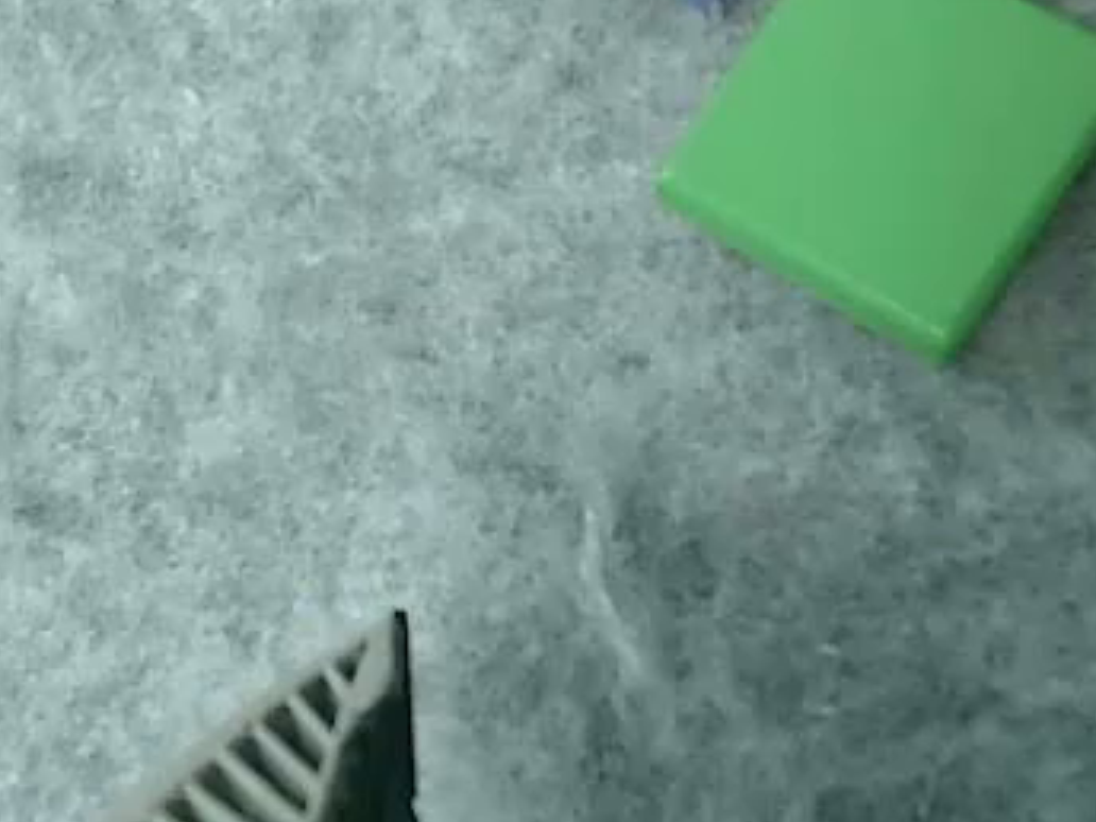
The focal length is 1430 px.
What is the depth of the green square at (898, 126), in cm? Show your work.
True span ~ 3.4 cm
Endpoints: (760, 34), (1041, 222)
Apparent span = sqrt((1041 - 760)**2 + (222 - 34)**2) = 338 px
Distance from the camera = focal length * true span / apparent span = 1430 * 3.4 / 338 = 14.4 cm
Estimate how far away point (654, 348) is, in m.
0.155
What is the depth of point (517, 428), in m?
0.158
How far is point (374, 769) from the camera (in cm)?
11.1
